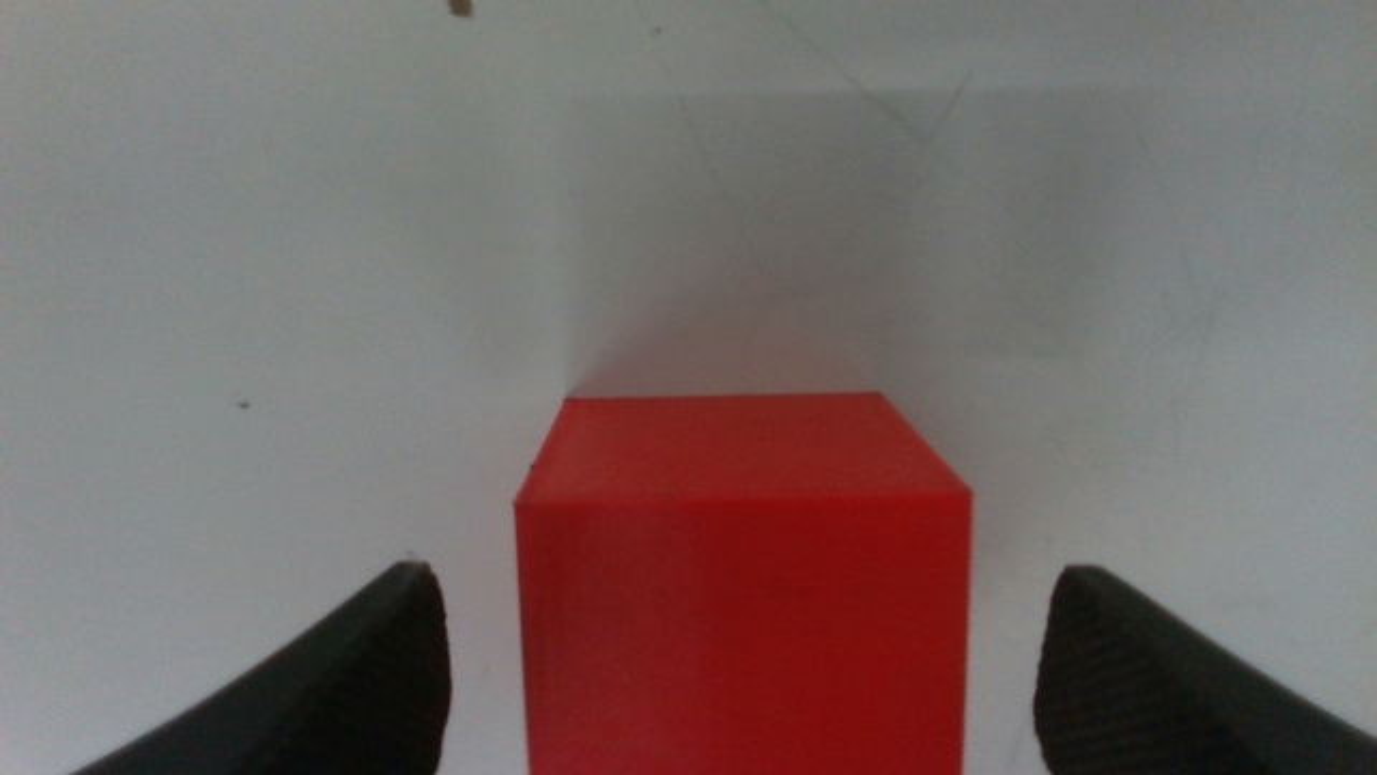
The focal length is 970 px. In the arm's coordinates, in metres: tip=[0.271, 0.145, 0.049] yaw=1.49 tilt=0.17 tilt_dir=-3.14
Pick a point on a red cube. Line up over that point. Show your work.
Red cube: pixel (743, 571)
Where the gripper would land: (743, 645)
Error right in the image ≈ 0.000 m
Error up in the image ≈ 0.012 m
Image right, in the arm's axes = (cos(yaw), sin(yaw)) = (cos(1.49), sin(1.49)) = (0.081, 0.997)
Image up, in the arm's axes = (-sin(yaw), cos(yaw)) = (-0.997, 0.081)
Move = error right × image right + error up × image up = 0.000 × (0.081, 0.997) + 0.012 × (-0.997, 0.081) = (-0.012, 0.001) m
Goal = tip + move = (0.271, 0.145) + (-0.012, 0.001) = (0.259, 0.146) m
Distance to move = √((-0.012)² + 0.001²) = 0.012 m
Lined up to begin with (within 0.02 m)? 0.012 < 0.02, so yes
